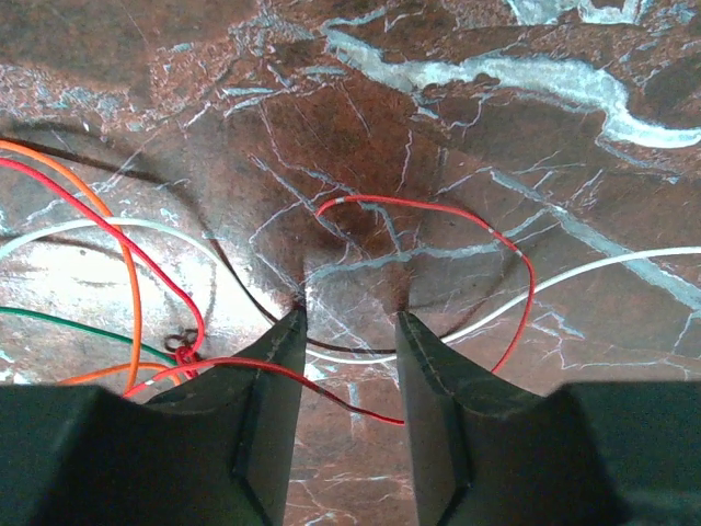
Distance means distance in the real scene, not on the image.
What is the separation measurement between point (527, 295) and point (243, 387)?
0.363ft

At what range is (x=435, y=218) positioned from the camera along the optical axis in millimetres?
133

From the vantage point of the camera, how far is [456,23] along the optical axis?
0.104 meters

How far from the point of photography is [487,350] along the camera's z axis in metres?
0.165

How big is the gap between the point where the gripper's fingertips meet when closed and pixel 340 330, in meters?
0.008

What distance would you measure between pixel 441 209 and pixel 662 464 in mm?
106

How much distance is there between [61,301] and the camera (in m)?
0.140

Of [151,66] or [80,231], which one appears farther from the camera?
[80,231]

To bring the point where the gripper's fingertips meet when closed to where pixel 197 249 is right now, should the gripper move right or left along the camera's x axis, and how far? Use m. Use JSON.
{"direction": "left", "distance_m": 0.043}

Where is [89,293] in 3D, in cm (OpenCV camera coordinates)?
(-8.6, 0.9, 13.9)

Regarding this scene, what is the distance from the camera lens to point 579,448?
3.5cm

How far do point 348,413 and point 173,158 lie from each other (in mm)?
120

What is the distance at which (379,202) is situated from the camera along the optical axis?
0.129 m

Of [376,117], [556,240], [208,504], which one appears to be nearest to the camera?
[208,504]

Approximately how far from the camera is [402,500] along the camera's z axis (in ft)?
0.719

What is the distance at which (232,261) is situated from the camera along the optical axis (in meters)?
0.136

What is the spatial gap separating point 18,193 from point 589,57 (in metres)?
0.160

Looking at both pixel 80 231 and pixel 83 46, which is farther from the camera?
pixel 80 231

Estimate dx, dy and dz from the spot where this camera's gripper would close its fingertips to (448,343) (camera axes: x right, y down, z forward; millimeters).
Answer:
(42, 11, 13)

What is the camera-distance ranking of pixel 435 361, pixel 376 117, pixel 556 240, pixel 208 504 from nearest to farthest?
pixel 208 504
pixel 435 361
pixel 376 117
pixel 556 240

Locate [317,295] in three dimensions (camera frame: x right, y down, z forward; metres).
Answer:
(-0.012, 0.010, 0.146)

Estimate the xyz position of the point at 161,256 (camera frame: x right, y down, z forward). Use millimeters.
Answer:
(-60, -3, 134)

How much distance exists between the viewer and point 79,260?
0.434ft

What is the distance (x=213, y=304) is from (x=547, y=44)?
0.408ft

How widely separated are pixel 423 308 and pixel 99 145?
0.111 metres

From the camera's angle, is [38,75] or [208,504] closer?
[208,504]

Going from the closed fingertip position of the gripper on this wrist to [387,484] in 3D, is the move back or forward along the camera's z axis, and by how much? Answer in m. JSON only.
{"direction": "forward", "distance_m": 0.062}
